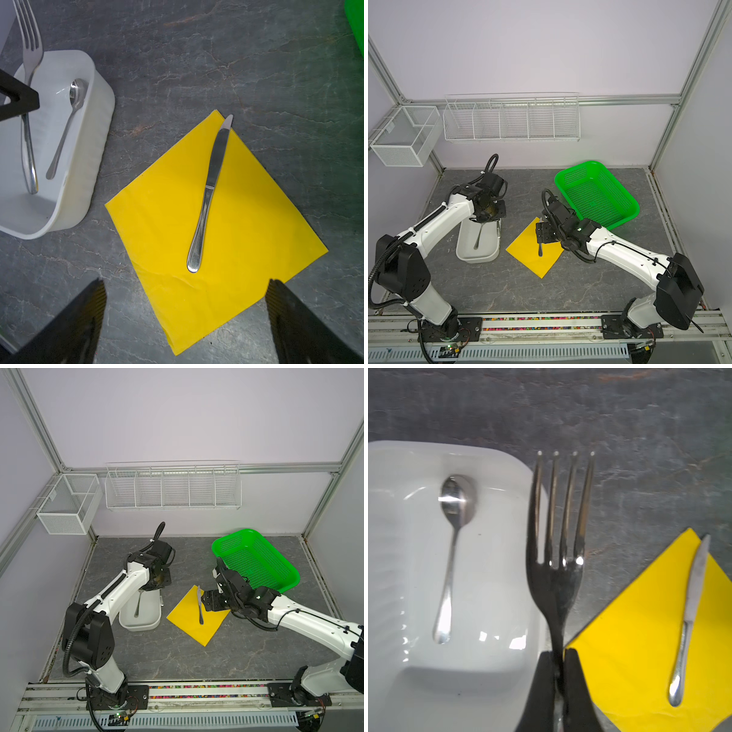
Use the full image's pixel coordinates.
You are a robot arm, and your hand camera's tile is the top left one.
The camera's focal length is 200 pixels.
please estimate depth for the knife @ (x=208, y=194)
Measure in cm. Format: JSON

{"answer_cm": 25.4}

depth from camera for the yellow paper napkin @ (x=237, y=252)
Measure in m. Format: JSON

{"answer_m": 0.235}

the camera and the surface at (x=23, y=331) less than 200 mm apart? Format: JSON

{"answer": false}

